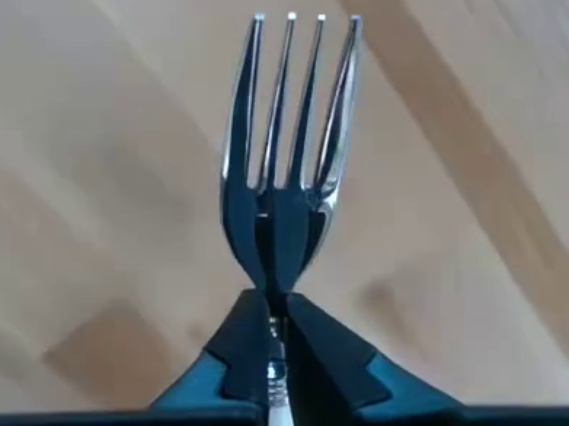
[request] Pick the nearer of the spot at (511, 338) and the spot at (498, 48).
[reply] the spot at (498, 48)
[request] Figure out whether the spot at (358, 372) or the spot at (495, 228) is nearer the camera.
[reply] the spot at (358, 372)
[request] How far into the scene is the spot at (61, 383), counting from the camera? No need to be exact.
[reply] 15 centimetres
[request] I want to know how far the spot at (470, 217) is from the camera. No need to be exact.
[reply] 14 centimetres
